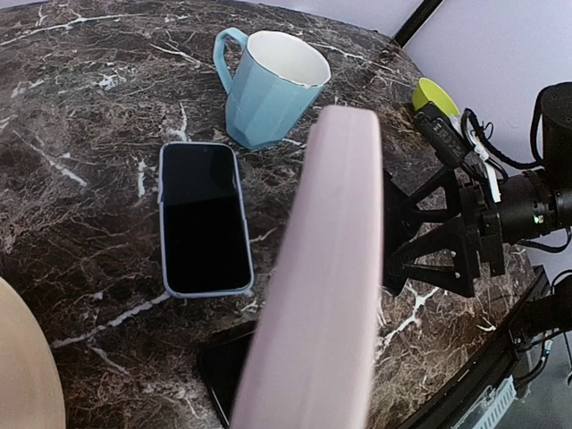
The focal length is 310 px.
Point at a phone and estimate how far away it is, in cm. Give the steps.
Pixel: (206, 243)
Edges: (160, 221), (245, 216)
Span in pixels = sqrt((245 - 160)**2 + (221 - 216)**2) = 85 px
Real span ~ 7.5 cm
Distance from the camera = focal length * real span / span in pixels = 310 * 7.5 / 85 = 27.4 cm
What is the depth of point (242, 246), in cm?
26.3
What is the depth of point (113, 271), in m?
0.222
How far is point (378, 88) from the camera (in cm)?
51.8
